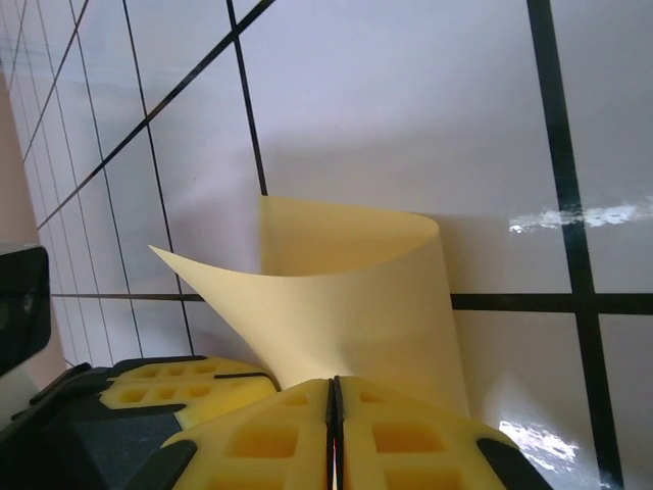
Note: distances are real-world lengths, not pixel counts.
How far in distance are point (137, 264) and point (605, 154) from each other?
10.79 inches

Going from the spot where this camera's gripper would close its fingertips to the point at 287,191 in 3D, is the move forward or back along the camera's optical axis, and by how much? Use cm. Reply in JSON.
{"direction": "forward", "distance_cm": 4.7}

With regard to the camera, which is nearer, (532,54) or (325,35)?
(532,54)

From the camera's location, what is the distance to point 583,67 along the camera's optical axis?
7.1cm

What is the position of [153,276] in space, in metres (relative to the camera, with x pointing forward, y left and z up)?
(0.255, 0.110, -0.017)

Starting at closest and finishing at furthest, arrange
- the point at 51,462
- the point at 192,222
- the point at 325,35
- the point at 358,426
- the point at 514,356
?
the point at 358,426, the point at 514,356, the point at 325,35, the point at 51,462, the point at 192,222

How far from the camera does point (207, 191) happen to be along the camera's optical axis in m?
0.18

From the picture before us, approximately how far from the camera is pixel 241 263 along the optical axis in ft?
0.56

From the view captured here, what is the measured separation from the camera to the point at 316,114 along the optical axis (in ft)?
0.40

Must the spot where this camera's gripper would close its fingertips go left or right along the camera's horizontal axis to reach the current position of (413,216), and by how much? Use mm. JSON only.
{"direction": "right", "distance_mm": 20}

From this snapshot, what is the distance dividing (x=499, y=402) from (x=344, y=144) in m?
0.08

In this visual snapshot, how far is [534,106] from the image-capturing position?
7.8cm

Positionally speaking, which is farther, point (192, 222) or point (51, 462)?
point (192, 222)

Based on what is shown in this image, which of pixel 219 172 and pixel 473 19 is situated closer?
pixel 473 19

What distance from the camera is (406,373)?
0.334 ft

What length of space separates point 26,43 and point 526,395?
0.56 meters

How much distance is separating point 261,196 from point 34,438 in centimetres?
11.4

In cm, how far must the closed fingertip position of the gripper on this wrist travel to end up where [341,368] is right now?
1.2

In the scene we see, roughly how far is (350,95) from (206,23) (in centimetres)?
8.7

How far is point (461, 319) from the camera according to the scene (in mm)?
98

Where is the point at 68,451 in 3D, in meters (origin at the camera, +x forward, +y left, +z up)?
(0.136, 0.088, -0.069)

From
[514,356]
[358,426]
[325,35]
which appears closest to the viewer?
[358,426]

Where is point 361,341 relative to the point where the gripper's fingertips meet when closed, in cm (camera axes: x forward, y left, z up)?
(0.8, -0.7, 1.1)

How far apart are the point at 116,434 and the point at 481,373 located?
0.386 ft

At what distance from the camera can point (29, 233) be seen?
61.7 centimetres

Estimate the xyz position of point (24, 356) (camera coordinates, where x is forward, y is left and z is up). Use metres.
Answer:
(0.147, 0.111, -0.040)

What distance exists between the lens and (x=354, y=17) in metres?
0.11
